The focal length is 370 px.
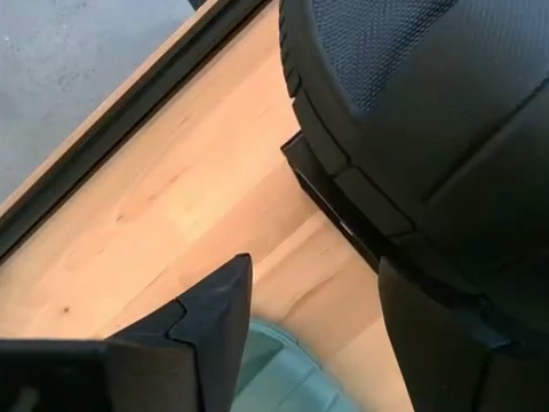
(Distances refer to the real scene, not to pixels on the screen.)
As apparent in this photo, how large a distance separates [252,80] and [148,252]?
16.0cm

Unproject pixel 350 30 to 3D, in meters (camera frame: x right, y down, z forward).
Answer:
(0.017, -0.039, 0.081)

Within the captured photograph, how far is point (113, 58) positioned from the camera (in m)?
1.194

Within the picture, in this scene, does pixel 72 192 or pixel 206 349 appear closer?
pixel 206 349

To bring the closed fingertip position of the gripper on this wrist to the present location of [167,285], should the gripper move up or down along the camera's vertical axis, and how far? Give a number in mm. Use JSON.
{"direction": "down", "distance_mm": 44}

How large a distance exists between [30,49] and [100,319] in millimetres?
1285

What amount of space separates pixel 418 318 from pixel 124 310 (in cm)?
27.7

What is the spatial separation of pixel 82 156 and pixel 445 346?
302 millimetres

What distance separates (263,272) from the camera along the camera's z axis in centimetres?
29.1

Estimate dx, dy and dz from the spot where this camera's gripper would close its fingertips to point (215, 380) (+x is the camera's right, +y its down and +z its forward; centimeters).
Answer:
(-2.3, 1.3, -3.9)

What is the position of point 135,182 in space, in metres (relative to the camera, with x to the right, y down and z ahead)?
(-0.112, -0.019, 0.301)

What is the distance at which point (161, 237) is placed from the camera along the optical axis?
299 millimetres

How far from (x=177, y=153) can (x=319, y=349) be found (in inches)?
7.49

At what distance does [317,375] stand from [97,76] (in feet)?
4.078

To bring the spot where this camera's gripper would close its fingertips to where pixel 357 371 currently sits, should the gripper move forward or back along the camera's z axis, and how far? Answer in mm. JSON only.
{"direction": "forward", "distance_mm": 174}

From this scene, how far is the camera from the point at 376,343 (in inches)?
11.10

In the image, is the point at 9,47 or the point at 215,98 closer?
the point at 215,98

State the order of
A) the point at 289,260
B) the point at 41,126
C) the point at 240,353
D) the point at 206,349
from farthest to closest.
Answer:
the point at 41,126, the point at 289,260, the point at 240,353, the point at 206,349

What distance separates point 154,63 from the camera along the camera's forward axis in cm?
28.3

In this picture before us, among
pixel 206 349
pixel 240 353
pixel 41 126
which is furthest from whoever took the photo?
pixel 41 126

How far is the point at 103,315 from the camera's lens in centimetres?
30.2

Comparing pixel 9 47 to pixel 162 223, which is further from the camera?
pixel 9 47

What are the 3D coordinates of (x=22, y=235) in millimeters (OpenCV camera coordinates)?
(-207, 24, 304)

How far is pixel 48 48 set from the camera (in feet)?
3.996

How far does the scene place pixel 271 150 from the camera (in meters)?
0.290

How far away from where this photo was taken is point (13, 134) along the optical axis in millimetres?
1229

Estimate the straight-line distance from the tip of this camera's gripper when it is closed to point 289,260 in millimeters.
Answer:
182
